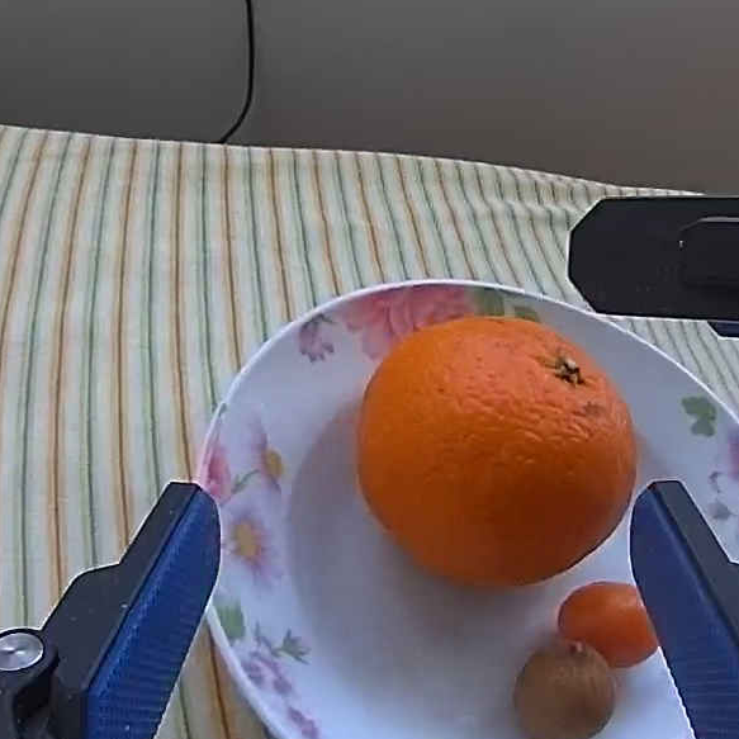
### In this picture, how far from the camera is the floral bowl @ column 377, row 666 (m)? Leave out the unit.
0.173

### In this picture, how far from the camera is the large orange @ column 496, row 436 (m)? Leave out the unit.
0.173

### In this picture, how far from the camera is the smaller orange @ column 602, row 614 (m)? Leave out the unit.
0.187

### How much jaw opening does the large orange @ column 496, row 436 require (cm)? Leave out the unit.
6.9

